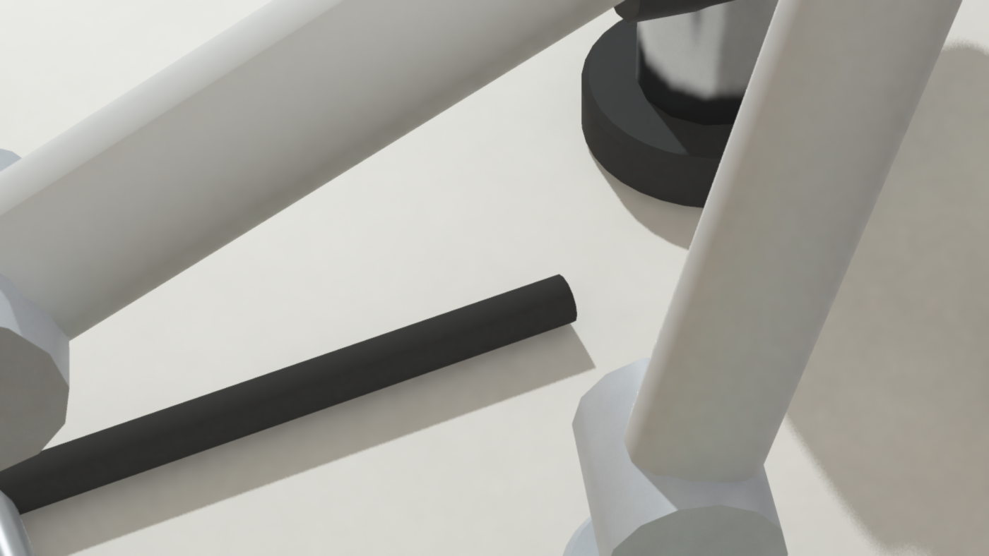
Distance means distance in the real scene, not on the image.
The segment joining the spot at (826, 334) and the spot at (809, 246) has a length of 32.0 centimetres.
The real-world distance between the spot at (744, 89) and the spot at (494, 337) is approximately 18.7 centimetres.
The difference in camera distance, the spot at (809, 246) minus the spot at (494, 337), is -29.5 centimetres.
